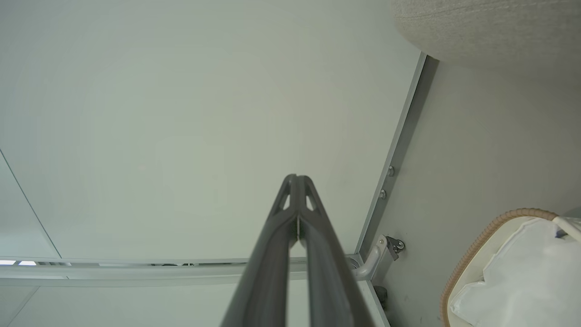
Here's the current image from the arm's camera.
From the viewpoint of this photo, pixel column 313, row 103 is 60.8 cm away.
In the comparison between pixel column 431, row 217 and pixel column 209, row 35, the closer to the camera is pixel column 209, row 35.
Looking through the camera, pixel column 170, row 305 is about 67.0 cm away.
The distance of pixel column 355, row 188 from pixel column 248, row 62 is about 51.5 cm.
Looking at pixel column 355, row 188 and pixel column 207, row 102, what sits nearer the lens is pixel column 207, row 102.
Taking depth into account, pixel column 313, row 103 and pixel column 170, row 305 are 74.2 cm apart.
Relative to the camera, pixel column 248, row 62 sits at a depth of 54.4 cm.
